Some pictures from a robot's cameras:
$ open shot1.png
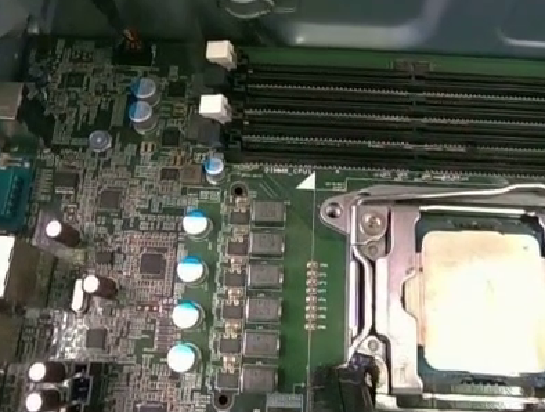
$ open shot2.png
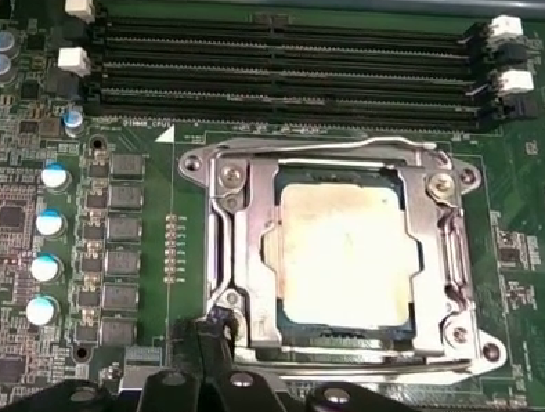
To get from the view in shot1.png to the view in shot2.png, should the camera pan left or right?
Right

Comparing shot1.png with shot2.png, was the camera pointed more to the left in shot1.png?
Yes

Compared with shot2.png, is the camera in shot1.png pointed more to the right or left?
Left

